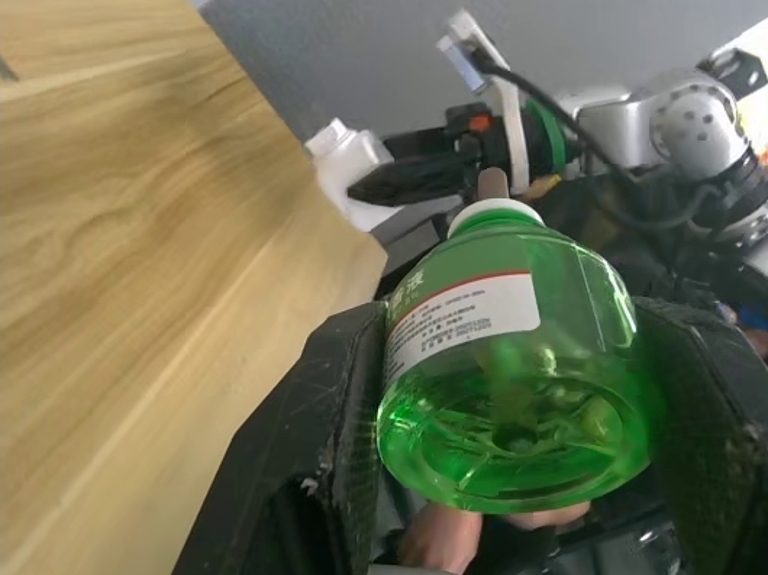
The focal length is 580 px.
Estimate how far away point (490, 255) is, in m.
0.084
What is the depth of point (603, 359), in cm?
7.2
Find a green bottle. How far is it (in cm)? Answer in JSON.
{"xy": [510, 374], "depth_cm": 7.2}
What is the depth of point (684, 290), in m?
0.383
